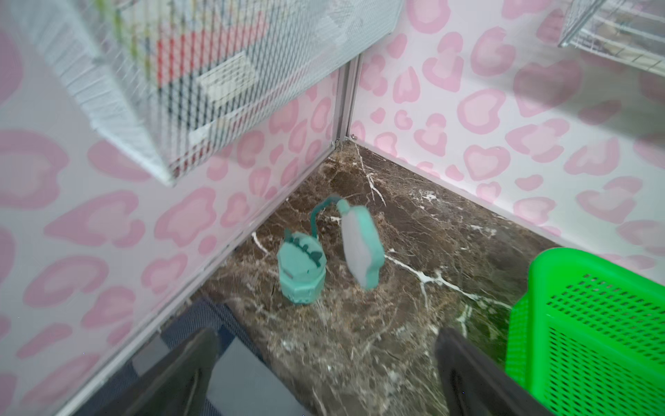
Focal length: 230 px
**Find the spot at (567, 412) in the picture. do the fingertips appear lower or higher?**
higher

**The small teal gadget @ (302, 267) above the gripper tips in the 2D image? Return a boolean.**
true

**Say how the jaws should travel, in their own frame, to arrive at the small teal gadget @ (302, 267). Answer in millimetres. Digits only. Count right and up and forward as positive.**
-25, -84, 140

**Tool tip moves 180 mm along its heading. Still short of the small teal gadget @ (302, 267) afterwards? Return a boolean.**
false

